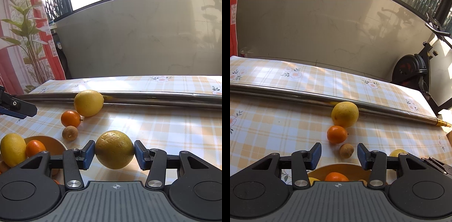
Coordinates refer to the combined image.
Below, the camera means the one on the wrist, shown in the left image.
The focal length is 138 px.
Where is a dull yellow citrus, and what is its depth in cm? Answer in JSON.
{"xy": [114, 149], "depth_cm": 12.6}
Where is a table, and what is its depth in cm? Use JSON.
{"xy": [195, 133], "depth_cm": 18.9}
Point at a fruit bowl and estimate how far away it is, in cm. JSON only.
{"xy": [51, 144], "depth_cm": 20.8}
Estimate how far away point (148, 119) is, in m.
0.245
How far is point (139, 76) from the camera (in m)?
0.438
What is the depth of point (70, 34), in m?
1.475
